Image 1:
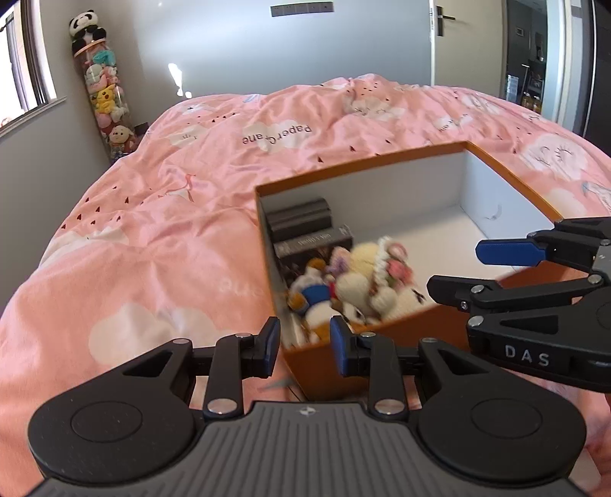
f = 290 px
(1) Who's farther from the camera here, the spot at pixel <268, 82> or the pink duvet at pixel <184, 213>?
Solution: the spot at pixel <268, 82>
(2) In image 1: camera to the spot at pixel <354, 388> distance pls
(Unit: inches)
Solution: 9.2 inches
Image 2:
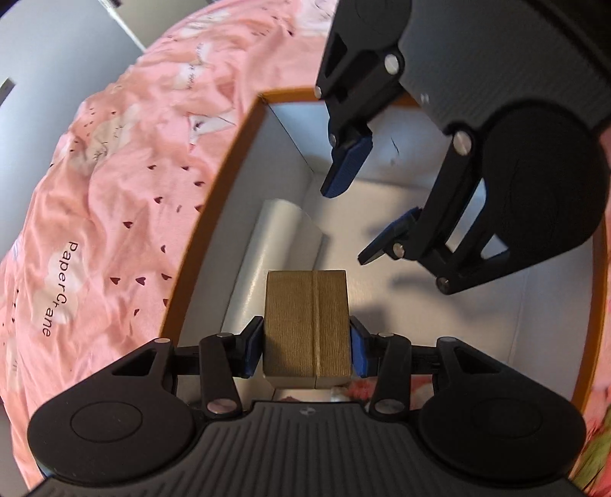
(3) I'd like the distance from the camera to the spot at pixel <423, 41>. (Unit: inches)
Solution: 2.7 inches
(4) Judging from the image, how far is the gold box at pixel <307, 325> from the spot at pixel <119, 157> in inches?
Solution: 19.1 inches
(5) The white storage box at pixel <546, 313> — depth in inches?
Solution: 6.5 inches
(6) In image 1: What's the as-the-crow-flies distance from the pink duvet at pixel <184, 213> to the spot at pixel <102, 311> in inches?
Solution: 8.5 inches
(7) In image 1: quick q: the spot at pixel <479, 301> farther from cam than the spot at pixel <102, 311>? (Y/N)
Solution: N
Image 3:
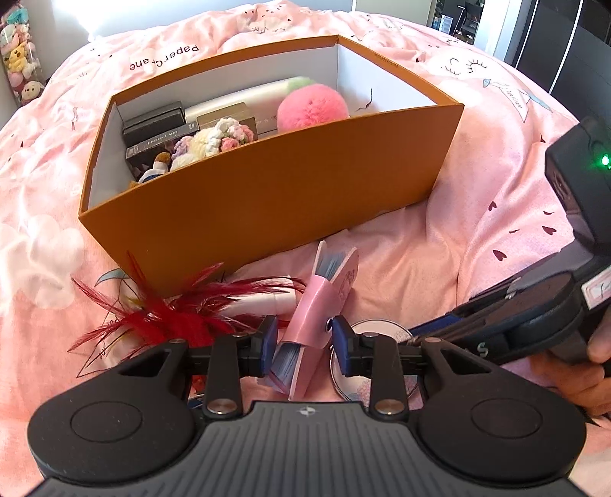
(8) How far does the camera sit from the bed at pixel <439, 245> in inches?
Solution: 10.2 inches
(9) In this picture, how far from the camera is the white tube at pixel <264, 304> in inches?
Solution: 7.6 inches
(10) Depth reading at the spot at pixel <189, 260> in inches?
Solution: 8.0 inches
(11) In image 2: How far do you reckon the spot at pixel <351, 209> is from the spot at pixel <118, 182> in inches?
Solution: 15.3 inches
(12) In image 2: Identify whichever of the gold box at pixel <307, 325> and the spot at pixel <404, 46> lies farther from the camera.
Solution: the gold box at pixel <307, 325>
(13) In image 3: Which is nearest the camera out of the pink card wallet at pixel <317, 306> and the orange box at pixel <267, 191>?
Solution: the pink card wallet
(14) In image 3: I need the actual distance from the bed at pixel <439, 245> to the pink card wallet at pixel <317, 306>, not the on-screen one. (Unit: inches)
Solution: 6.6 inches
